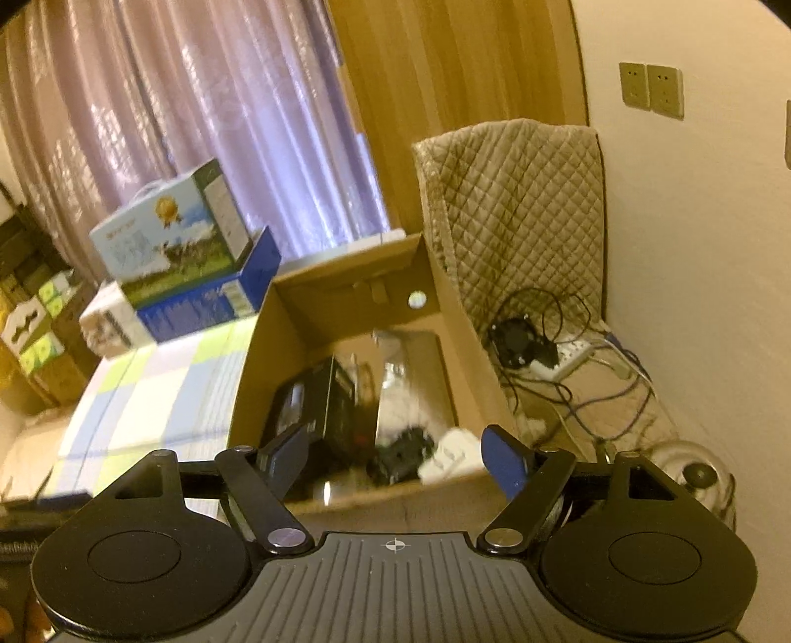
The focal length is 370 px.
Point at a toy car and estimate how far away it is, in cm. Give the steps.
Position in the image: (403, 453)
Endpoints: (370, 477), (434, 440)
Apparent size = sqrt((434 - 370)**2 + (477 - 440)**2) = 74 px
Actual size ~ 6.9 cm
Distance = focal length * actual size / apparent size = 370 * 6.9 / 74 = 34.5 cm
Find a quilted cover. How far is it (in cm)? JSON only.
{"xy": [514, 208], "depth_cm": 71.9}
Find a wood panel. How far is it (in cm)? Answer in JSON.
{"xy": [445, 74], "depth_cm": 58.8}
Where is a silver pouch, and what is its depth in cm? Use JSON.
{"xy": [410, 375], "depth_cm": 39.5}
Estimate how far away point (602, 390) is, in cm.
72.7
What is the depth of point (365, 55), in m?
0.552
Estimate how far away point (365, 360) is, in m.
0.506
